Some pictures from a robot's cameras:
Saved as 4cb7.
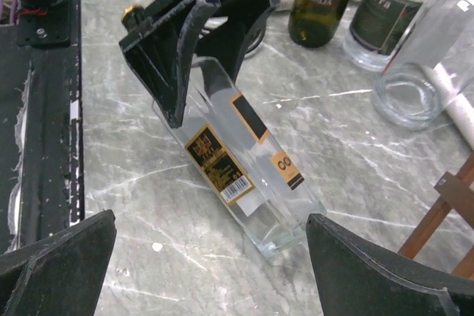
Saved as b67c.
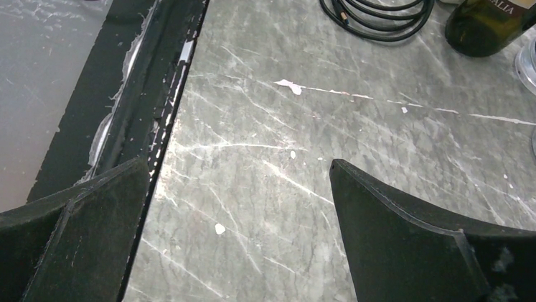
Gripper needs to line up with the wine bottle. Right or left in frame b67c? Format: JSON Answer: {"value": "right"}
